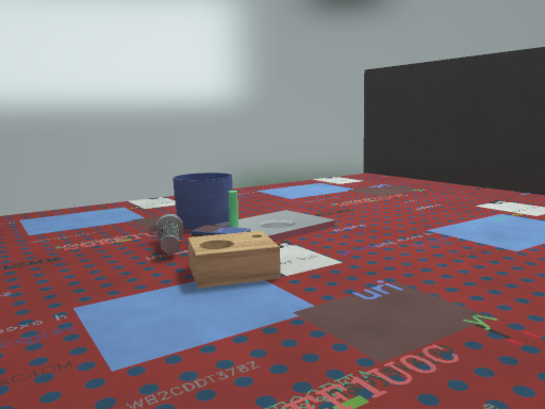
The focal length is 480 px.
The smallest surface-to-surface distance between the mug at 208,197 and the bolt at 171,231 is 4.3 centimeters.
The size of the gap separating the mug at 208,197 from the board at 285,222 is 0.8 centimeters.
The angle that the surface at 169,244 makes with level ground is 90°.
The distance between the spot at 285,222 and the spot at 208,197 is 10.2 centimeters.
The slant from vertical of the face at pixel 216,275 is 0°.
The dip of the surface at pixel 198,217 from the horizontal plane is 85°.
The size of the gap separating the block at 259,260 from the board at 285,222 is 5.3 centimeters.
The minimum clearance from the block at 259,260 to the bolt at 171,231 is 3.1 centimeters.
